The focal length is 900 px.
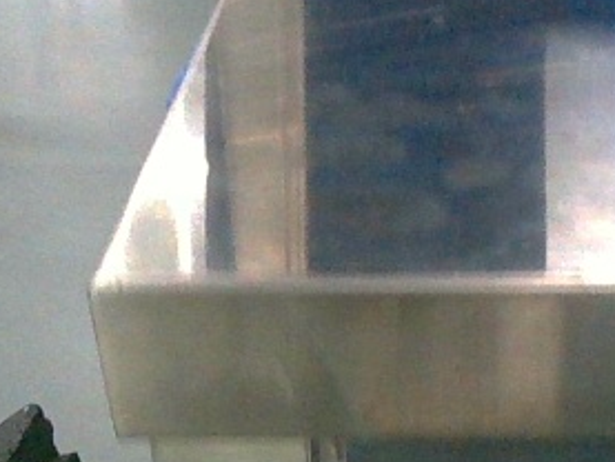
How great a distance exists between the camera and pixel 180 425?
0.667 ft

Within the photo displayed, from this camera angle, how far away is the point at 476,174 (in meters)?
0.23

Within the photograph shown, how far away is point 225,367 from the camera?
0.642ft

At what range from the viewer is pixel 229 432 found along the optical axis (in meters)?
0.20
